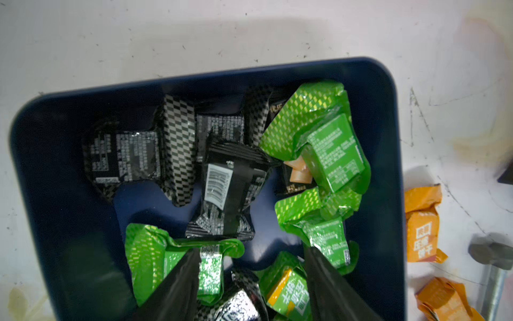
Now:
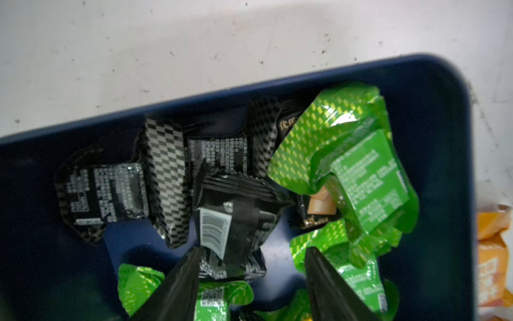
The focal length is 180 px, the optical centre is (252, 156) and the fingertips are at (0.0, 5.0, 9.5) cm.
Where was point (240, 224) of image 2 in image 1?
[238, 178]
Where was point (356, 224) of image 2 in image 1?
[326, 186]
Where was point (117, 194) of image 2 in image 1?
[135, 156]
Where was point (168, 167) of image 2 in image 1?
[181, 135]
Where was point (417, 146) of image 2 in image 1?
[369, 127]
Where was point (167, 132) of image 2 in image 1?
[182, 106]
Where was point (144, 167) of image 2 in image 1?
[159, 135]
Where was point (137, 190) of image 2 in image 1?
[152, 154]
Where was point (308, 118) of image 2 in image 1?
[292, 104]
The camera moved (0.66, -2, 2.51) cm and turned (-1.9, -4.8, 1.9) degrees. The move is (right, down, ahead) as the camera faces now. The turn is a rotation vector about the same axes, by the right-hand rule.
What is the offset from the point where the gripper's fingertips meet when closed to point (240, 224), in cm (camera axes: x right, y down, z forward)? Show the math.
Match in image 1: (238, 178)
Lens distortion: small
With the camera's turn undone = (238, 178) rotated by (1.9, 4.8, -1.9) degrees = (254, 172)
Parallax in y = 172 - 224 = -52 px
Pixels from centre = 172 - 156 = 16 px
Depth = (focal length * move down - pixels from centre * move ahead) / parallax = (180 * (-2) - 16 * 2.51) / (-52) = (-360 - 40.16) / (-52) = -400.16 / (-52) = 7.7 cm
Right of the camera ≈ -0.6 cm
Down from the camera ≈ 2.7 cm
Offset = (right, down, depth) - fingertips = (-0.6, 2.7, 7.7) - (0.0, 5.0, 9.5) = (-0.6, -2.3, -1.8) cm
Is that point where the fingertips would close? no
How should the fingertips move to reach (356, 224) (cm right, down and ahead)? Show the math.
Match in image 1: (326, 186)
Lens distortion: small
With the camera's turn undone = (326, 186) rotated by (1.9, 4.8, -1.9) degrees = (345, 178)
Parallax in y = 178 - 224 = -46 px
Pixels from centre = 178 - 156 = 22 px
Depth = (focal length * move down - pixels from centre * move ahead) / parallax = (180 * (-2) - 22 * 2.51) / (-46) = (-360 - 55.22) / (-46) = -415.22 / (-46) = 9.0 cm
Right of the camera ≈ 5.2 cm
Down from the camera ≈ 3.2 cm
Offset = (right, down, depth) - fingertips = (5.2, 3.2, 9.0) - (0.0, 5.0, 9.5) = (5.2, -1.8, -0.5) cm
Is that point where the fingertips would close? no
